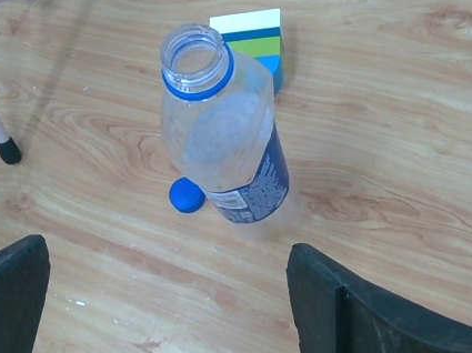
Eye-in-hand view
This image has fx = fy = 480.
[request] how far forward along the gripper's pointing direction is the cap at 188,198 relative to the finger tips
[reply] 6.9 in
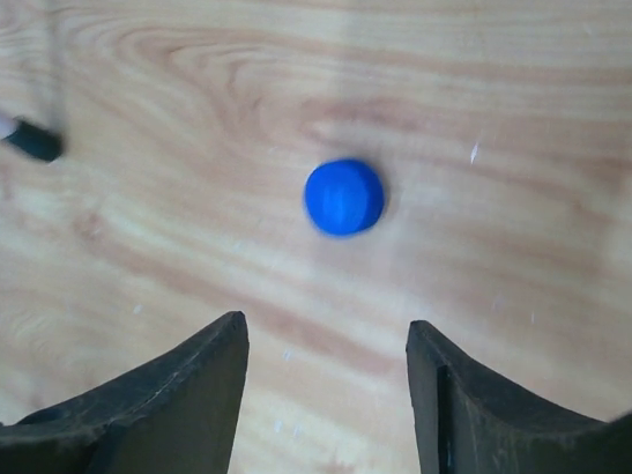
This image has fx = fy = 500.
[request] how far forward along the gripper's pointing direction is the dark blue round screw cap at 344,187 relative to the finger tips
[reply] 2.3 in
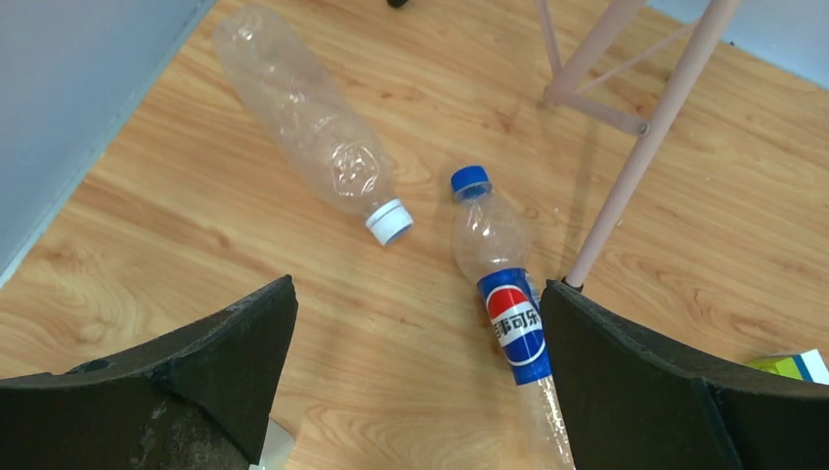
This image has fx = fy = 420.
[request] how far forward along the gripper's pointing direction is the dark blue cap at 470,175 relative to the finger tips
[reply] 6.7 in
